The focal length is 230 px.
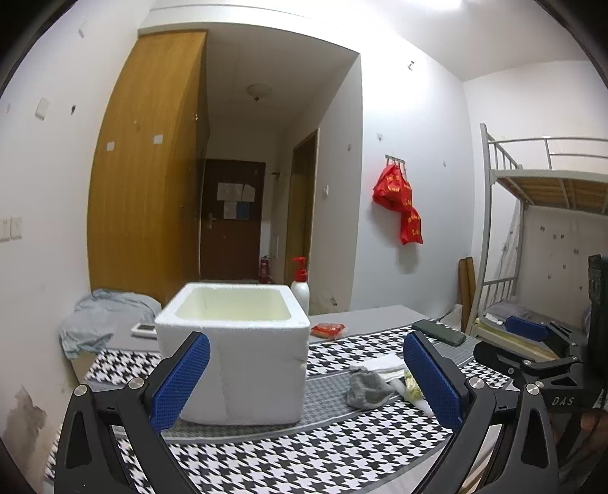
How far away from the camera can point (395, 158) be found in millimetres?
1575

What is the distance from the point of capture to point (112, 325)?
2.720 ft

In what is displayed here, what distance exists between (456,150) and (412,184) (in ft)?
2.918

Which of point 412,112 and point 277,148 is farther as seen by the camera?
point 277,148

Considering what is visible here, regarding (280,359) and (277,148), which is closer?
(280,359)

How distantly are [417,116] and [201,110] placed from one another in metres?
2.183

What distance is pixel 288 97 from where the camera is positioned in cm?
230.8

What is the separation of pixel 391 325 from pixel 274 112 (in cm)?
319.5

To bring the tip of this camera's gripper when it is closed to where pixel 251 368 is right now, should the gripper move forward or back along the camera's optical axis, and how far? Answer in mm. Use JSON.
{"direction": "forward", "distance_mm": 112}

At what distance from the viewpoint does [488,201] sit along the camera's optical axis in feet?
3.748

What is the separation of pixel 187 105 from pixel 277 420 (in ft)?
6.317

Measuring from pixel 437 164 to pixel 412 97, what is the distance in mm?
667

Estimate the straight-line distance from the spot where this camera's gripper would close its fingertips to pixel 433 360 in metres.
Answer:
0.073

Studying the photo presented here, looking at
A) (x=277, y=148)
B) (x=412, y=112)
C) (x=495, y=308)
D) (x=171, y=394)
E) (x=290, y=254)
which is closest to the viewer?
(x=171, y=394)

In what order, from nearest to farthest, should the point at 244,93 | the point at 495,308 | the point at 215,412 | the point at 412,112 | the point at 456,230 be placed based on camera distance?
the point at 215,412
the point at 495,308
the point at 412,112
the point at 456,230
the point at 244,93

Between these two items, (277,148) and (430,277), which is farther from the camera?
(277,148)

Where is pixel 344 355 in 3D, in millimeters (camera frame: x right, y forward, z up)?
(85, 480, -198)

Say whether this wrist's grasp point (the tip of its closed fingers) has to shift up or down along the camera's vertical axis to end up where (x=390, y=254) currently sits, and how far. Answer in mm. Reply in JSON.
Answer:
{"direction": "up", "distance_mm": 111}

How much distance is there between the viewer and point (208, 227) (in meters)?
3.631

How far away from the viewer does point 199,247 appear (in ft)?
12.080

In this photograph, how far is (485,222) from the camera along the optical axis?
3.903 ft

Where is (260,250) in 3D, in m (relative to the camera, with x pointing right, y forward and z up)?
(-0.779, 4.022, 0.248)

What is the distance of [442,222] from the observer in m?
1.881

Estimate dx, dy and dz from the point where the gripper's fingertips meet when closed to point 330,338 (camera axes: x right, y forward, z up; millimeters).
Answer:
(59, 415, -144)

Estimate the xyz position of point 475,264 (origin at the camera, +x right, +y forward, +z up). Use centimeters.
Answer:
(189.3, 211.8, -0.2)

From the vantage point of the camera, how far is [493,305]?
137.4 centimetres

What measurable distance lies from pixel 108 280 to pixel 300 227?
2336 millimetres
